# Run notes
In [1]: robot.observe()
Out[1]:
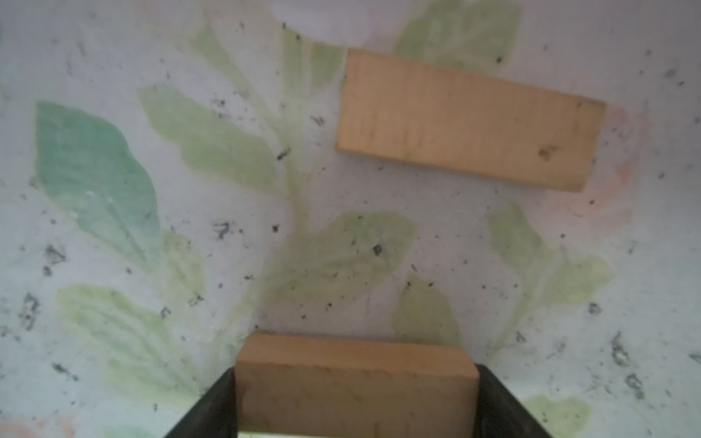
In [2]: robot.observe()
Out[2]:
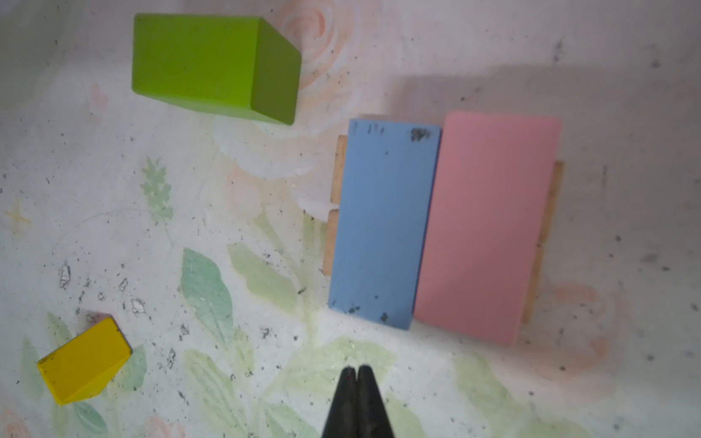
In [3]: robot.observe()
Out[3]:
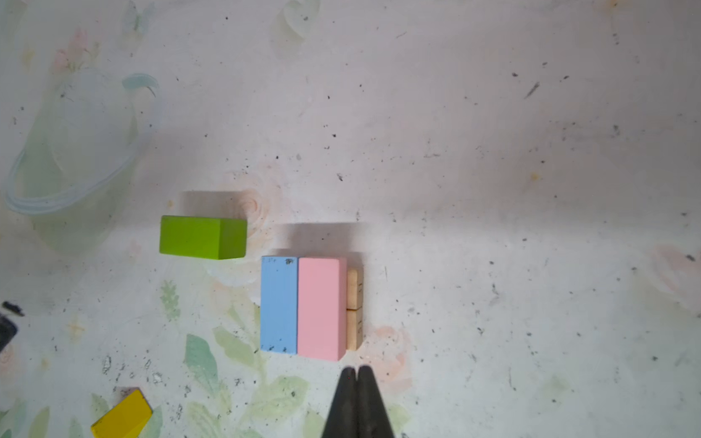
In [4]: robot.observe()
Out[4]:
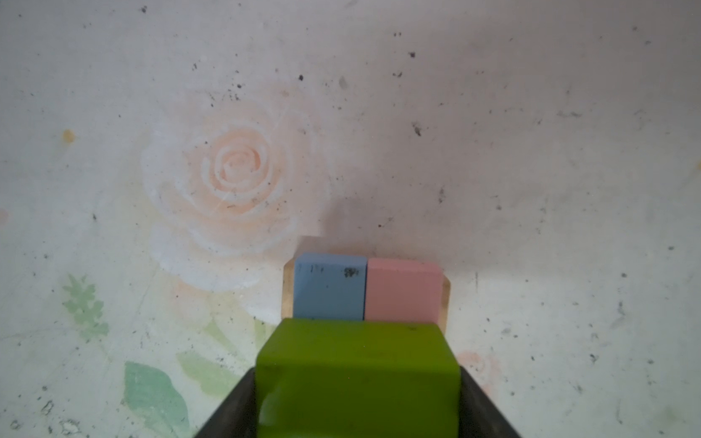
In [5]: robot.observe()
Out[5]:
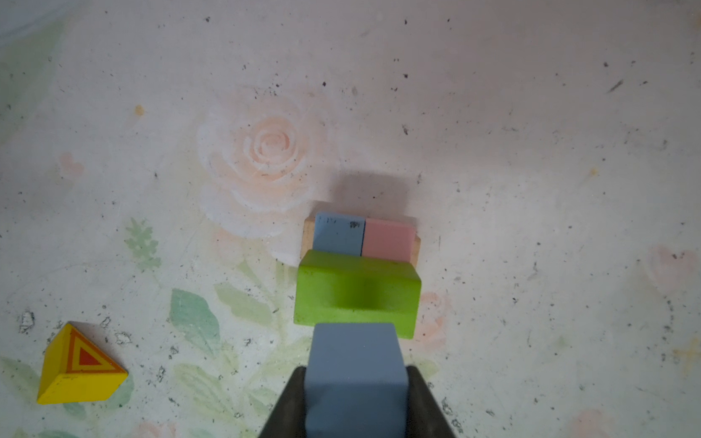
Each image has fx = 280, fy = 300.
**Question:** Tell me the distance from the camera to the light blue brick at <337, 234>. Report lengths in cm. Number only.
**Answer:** 16

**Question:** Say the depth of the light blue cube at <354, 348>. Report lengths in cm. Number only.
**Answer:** 10

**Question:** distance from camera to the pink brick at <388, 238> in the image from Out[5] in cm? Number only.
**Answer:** 16

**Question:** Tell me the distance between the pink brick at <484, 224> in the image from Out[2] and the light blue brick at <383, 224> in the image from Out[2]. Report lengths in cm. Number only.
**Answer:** 3

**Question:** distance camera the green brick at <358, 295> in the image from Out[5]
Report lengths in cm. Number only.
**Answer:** 14

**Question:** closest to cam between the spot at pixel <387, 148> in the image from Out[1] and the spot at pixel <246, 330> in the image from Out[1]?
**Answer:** spot at pixel <387, 148> in the image from Out[1]

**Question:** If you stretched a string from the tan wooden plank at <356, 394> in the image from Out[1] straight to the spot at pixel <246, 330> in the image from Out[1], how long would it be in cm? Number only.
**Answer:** 4

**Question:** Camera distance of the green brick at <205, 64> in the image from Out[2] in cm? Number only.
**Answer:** 11

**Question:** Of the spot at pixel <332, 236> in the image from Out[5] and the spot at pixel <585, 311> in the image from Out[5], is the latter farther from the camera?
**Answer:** yep

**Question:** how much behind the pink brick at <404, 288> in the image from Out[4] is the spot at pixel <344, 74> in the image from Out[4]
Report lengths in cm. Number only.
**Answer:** 2

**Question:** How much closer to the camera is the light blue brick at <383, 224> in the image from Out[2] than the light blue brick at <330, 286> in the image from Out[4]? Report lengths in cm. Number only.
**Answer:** 2

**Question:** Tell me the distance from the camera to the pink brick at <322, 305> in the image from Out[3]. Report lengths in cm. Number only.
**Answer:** 18

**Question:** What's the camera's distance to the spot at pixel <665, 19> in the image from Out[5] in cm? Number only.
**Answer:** 17

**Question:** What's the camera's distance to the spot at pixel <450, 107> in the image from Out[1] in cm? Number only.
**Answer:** 8

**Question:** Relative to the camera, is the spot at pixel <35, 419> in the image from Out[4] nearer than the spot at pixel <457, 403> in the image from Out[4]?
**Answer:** nope

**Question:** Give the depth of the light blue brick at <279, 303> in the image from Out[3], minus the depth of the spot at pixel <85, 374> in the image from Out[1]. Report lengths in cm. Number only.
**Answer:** 9

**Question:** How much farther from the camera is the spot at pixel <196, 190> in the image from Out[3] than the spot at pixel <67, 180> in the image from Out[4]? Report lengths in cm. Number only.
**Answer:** 11

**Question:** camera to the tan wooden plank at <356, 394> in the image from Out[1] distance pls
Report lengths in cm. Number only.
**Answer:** 8

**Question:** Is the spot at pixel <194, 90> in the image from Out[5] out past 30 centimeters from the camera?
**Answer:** nope

